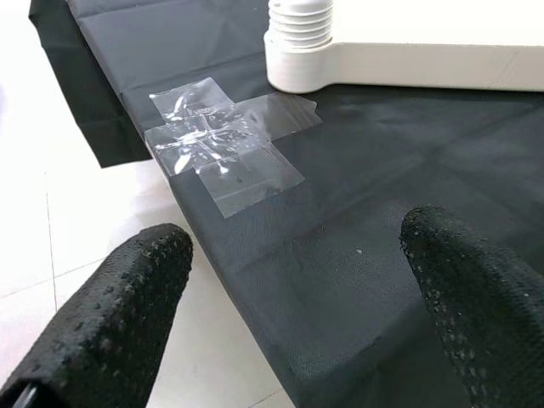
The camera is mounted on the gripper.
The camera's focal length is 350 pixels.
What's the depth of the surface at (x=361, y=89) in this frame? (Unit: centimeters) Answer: About 30.9 cm.
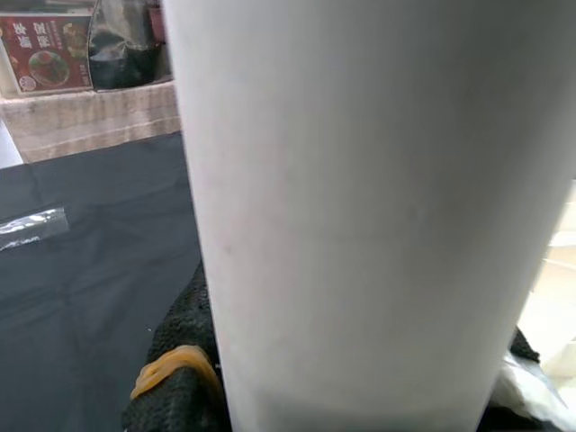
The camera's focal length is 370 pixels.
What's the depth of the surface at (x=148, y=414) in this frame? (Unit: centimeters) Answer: About 6.1 cm.
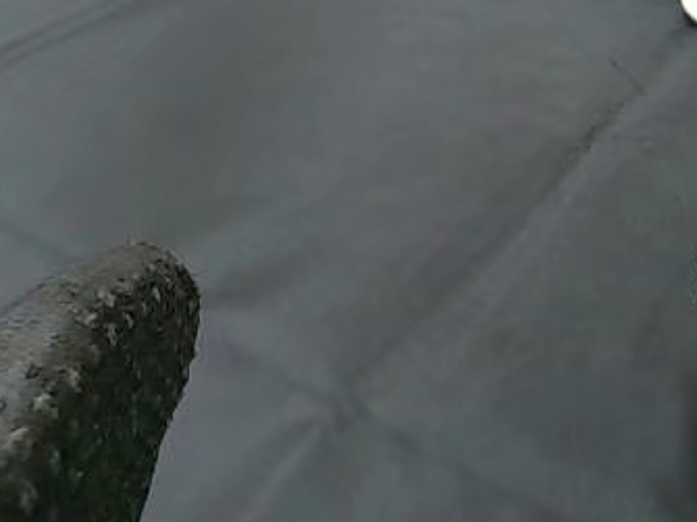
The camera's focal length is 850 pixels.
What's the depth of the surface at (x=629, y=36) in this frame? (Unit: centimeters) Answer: About 29.8 cm.
